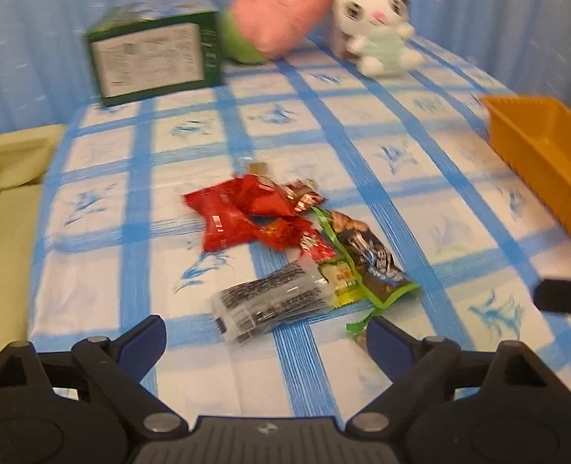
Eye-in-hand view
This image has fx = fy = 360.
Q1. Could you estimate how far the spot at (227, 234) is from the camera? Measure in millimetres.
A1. 300 millimetres.

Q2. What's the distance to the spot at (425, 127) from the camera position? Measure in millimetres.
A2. 455 millimetres.

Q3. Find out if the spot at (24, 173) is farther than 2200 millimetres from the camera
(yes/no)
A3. No.

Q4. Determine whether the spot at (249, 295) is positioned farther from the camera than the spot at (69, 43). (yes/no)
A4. No.

